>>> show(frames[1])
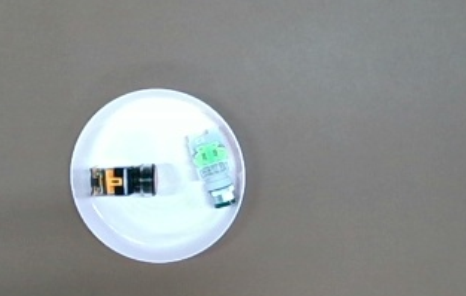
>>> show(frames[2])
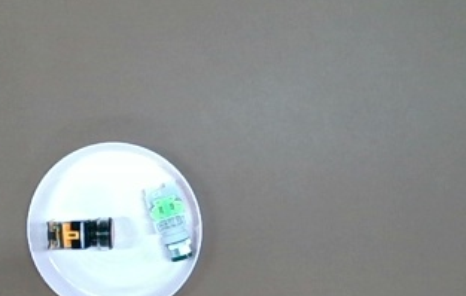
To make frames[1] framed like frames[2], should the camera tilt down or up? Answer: up
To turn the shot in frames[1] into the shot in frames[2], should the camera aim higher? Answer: yes
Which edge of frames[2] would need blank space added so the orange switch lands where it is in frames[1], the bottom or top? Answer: bottom
